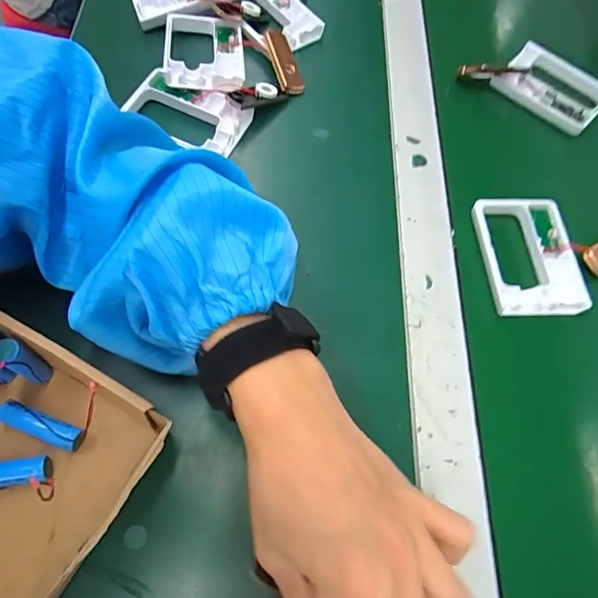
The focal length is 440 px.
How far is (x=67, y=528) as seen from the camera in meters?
0.24

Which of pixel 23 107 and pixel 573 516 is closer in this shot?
pixel 23 107

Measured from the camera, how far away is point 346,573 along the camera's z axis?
0.571 ft

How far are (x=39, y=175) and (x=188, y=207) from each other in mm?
86

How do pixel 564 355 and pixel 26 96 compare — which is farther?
pixel 564 355

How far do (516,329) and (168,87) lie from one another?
14.04 inches

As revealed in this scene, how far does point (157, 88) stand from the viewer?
0.37 meters

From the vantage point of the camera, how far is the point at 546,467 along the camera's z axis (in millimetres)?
397

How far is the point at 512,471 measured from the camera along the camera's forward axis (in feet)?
1.35

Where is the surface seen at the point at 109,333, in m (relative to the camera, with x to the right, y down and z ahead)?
(-0.103, 0.019, 0.232)

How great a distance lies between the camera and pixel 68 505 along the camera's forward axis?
0.794 ft

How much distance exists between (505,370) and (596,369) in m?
0.06

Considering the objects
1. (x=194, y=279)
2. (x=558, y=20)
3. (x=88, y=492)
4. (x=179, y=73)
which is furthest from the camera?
(x=558, y=20)

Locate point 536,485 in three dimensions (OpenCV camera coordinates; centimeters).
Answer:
(20.3, 16.1, 40.0)

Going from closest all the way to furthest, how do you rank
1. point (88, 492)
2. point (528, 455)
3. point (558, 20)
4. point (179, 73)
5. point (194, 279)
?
1. point (194, 279)
2. point (88, 492)
3. point (179, 73)
4. point (528, 455)
5. point (558, 20)

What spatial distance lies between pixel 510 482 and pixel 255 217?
1.150 feet

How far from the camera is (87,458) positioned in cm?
25.2

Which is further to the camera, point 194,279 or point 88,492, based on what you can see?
point 88,492

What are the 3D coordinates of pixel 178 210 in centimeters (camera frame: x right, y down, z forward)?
(-5.4, -3.9, 19.4)

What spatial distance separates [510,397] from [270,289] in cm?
28.9

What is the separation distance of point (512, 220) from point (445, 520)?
261mm

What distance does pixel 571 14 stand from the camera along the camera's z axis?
114.0cm

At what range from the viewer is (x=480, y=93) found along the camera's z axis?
1.514 feet
